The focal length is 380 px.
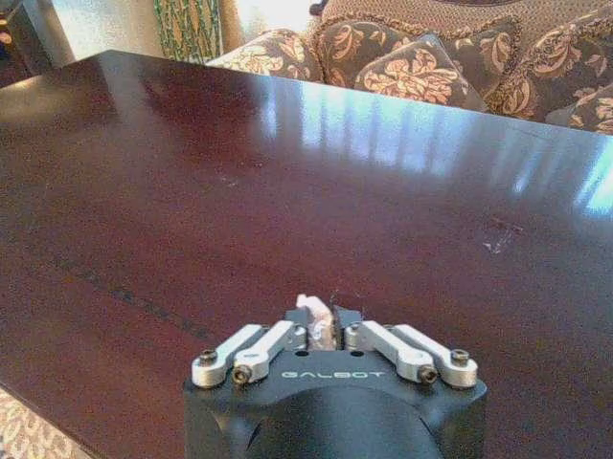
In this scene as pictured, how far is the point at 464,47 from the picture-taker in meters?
1.25

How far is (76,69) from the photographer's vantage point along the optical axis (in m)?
0.57

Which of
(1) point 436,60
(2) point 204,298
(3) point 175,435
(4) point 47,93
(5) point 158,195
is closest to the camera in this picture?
(3) point 175,435

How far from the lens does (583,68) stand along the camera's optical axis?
3.554 feet

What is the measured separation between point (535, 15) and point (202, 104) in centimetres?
129.7

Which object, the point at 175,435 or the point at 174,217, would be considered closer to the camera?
the point at 175,435

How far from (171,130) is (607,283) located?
41.3 centimetres

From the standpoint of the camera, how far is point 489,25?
1229 mm

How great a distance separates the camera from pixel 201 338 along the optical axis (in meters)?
0.22

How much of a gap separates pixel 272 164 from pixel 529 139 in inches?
10.58

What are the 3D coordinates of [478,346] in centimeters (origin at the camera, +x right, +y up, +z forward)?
(10.2, -6.6, 21.4)

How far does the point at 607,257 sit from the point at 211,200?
0.30 meters

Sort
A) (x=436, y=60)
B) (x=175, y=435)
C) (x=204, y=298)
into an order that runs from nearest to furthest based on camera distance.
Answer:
(x=175, y=435) → (x=204, y=298) → (x=436, y=60)

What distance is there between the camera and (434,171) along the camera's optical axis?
34.7 cm

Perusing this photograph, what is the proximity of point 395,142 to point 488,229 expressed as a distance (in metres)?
0.15

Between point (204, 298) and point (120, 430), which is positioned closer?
point (120, 430)

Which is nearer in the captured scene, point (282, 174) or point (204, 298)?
point (204, 298)

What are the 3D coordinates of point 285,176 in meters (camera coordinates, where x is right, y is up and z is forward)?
(-0.014, 0.051, 0.345)

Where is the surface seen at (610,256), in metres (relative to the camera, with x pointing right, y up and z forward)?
(0.218, -0.017, 0.261)

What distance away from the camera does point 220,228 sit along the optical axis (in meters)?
0.29

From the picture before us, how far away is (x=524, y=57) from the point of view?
1.18 meters

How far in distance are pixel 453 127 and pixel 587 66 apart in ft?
3.32

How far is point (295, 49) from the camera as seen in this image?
1.36 metres
